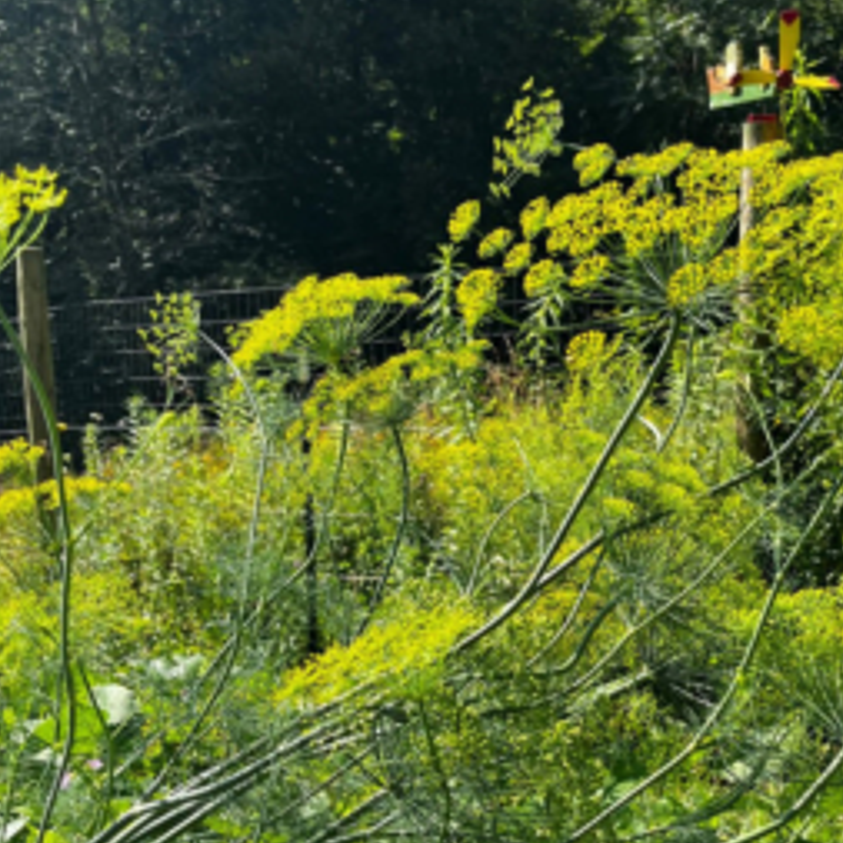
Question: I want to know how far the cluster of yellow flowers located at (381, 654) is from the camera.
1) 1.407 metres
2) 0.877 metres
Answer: 1) 1.407 metres

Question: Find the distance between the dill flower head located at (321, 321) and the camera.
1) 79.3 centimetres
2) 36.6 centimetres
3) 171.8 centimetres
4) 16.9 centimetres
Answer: 3) 171.8 centimetres

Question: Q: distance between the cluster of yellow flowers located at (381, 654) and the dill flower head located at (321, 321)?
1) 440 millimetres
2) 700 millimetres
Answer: 1) 440 millimetres

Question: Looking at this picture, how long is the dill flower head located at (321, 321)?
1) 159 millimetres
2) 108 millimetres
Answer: 1) 159 millimetres

